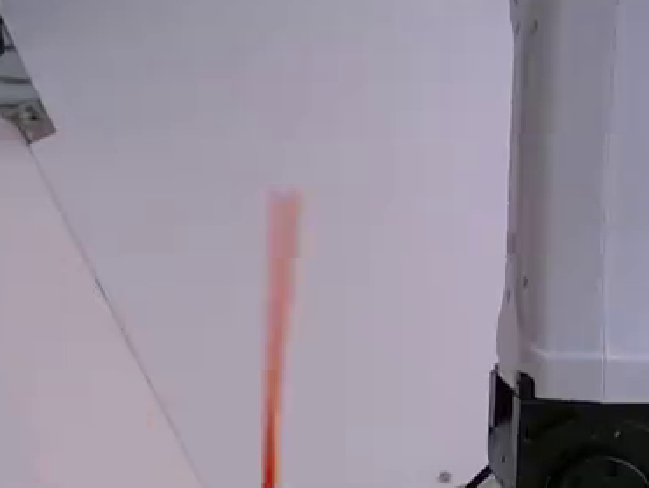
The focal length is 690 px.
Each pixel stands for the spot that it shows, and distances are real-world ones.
- pixel (149, 171)–pixel (446, 157) distance: 33.6 cm
- true distance pixel (404, 0) to pixel (25, 14): 41.1 cm
- depth at pixel (276, 44): 77.3 cm
- viewer distance to pixel (25, 14): 75.5 cm
